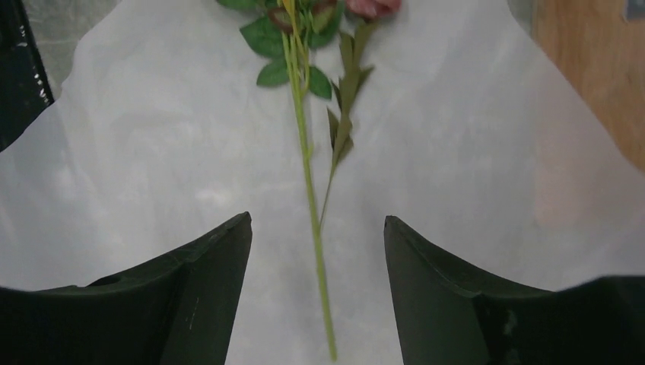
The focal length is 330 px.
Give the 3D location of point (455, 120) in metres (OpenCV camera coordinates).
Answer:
(0.109, -0.052, 0.282)

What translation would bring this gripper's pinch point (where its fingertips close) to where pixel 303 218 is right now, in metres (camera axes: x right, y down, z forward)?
(-0.017, 0.016, 0.159)

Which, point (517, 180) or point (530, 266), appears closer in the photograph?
point (517, 180)

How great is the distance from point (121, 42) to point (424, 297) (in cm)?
30.4

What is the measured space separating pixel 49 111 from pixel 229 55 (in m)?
0.17

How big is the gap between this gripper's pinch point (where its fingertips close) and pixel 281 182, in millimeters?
155

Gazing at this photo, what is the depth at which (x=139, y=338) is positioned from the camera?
0.208 ft

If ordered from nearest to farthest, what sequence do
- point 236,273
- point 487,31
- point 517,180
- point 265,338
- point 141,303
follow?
1. point 141,303
2. point 236,273
3. point 487,31
4. point 517,180
5. point 265,338

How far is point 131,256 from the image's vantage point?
318 millimetres

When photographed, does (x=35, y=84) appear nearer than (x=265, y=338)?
Yes

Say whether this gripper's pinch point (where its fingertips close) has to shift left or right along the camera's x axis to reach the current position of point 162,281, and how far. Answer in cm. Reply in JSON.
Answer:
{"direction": "left", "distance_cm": 3.2}

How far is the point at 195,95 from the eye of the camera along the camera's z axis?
0.917ft

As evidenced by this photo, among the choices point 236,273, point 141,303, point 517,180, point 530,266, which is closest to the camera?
point 141,303

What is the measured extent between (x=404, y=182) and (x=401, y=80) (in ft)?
0.29

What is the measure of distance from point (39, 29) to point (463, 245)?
411 mm

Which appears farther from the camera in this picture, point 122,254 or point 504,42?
point 122,254

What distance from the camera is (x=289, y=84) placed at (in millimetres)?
277

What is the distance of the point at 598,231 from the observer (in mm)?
301

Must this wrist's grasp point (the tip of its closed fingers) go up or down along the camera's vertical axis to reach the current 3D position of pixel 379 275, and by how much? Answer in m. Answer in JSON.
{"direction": "down", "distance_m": 0.074}

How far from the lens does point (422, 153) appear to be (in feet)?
0.95

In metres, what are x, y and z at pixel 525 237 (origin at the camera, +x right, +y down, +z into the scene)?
(0.184, 0.053, 0.306)

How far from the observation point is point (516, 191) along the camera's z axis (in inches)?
11.57

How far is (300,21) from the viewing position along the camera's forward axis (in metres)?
0.25

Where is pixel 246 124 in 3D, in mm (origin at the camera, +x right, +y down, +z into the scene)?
(-71, -49, 286)

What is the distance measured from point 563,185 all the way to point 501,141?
6.7 cm

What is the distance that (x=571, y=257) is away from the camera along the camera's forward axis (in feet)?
1.03

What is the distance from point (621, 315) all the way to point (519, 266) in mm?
330
